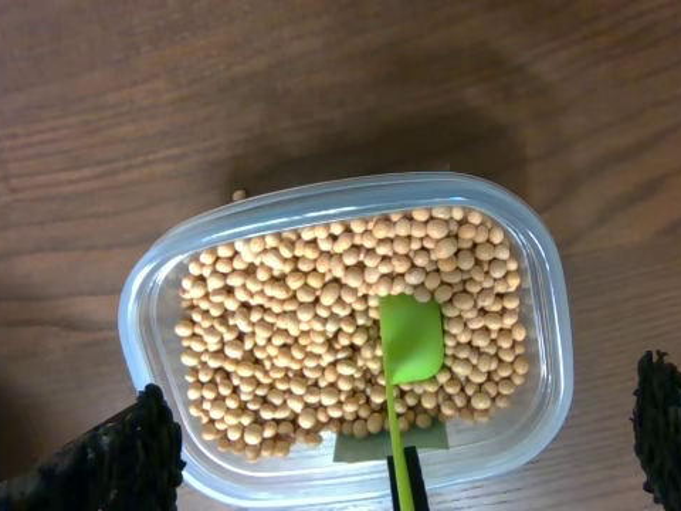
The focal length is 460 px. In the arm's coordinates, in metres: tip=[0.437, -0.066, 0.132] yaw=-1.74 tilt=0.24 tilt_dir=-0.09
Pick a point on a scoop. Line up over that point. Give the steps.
Scoop: pixel (410, 318)
Where the gripper would land: (393, 301)
Gap right in the image ~ 0.006 m
Gap up in the image ~ -0.006 m
Image right, in the arm's axes = (cos(yaw), sin(yaw)) = (cos(-1.74), sin(-1.74)) = (-0.168, -0.986)
Image up, in the arm's axes = (-sin(yaw), cos(yaw)) = (0.986, -0.168)
Move = gap right * image right + gap up * image up = 0.006 * (-0.168, -0.986) + (-0.006) * (0.986, -0.168) = (-0.007, -0.005) m
New position = tip + move = (0.437, -0.066) + (-0.007, -0.005) = (0.430, -0.071) m
Length of the move = sqrt((-0.007)**2 + (-0.005)**2) = 0.009 m
Lined up to begin with (within 0.02 m)? 0.009 < 0.02, so yes
